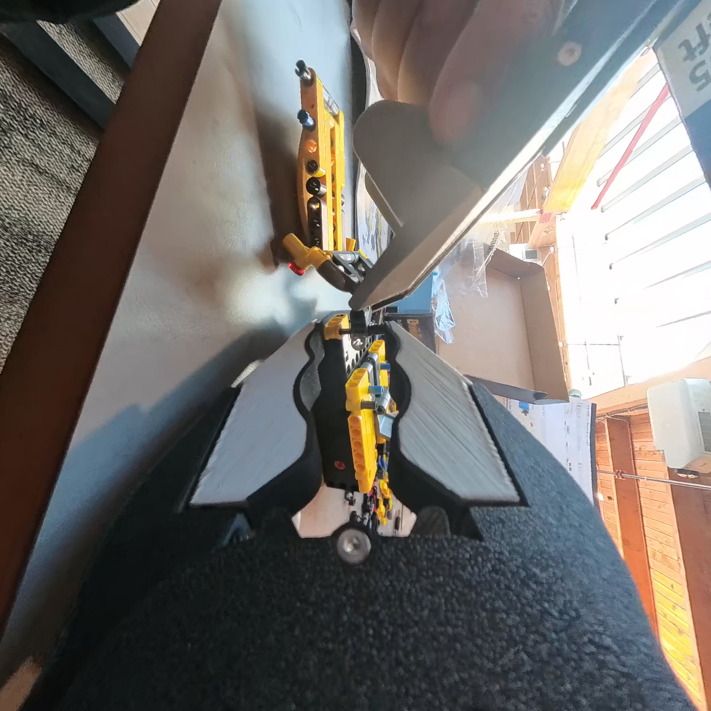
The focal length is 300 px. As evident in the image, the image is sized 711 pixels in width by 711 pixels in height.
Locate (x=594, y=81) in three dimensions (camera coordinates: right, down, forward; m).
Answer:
(0.080, -0.091, 0.099)

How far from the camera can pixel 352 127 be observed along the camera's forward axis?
9.00 inches

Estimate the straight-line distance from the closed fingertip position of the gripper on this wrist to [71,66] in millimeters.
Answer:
893

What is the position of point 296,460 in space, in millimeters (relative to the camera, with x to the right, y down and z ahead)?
(-14, 25, 71)

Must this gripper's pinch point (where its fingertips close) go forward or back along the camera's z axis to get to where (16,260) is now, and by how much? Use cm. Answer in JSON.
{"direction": "forward", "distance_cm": 39.4}

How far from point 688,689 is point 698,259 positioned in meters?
5.116

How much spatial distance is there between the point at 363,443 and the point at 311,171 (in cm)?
13.7

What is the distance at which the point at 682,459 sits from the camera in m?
2.450

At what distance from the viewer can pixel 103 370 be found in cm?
6.8

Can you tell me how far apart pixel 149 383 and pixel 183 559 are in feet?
0.148

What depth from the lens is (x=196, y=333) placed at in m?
0.093

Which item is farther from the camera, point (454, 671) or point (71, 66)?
point (71, 66)

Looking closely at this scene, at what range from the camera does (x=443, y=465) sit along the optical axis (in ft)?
0.231

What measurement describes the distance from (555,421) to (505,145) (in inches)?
28.32

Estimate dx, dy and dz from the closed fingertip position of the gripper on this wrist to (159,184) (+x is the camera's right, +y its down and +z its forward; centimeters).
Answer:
(-5.2, -3.2, -7.3)

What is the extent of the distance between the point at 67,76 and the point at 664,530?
625.5 cm

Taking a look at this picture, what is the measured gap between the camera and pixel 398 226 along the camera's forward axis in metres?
0.146

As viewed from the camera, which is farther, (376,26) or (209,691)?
(376,26)

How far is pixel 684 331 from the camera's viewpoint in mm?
3977

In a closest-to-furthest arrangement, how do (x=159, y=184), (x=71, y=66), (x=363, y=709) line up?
(x=363, y=709) → (x=159, y=184) → (x=71, y=66)

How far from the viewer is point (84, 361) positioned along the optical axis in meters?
0.067

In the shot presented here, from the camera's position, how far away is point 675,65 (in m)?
0.121

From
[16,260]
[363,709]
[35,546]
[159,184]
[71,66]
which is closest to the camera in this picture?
[363,709]

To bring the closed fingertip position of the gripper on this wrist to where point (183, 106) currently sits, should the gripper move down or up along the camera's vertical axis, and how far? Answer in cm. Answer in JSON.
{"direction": "up", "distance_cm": 5.9}

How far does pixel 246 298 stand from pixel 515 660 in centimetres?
11.7

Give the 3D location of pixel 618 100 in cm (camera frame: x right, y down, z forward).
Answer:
(363.8, -352.6, 411.9)

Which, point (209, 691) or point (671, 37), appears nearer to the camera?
point (209, 691)
